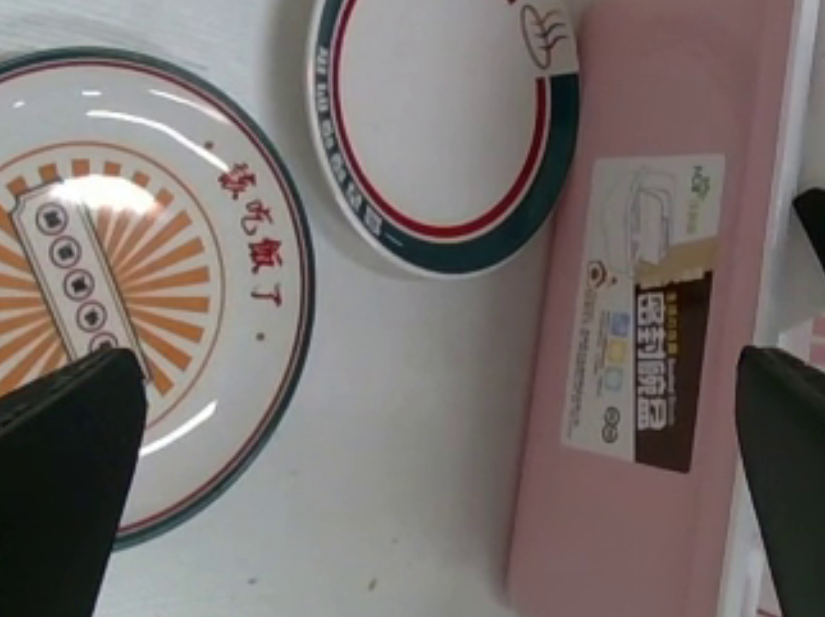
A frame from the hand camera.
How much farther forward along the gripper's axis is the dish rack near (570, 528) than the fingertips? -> 13.1 centimeters.
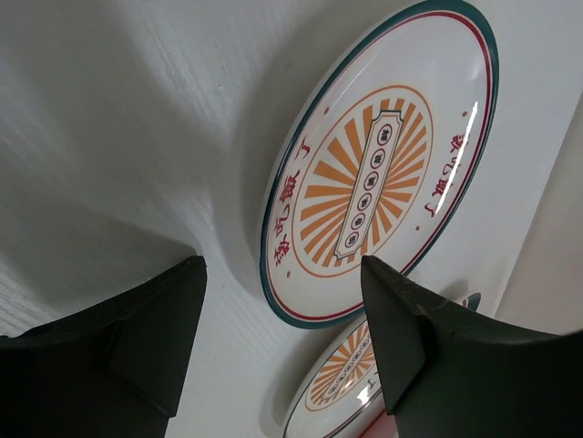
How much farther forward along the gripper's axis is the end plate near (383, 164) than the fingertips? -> 6.3 centimeters.
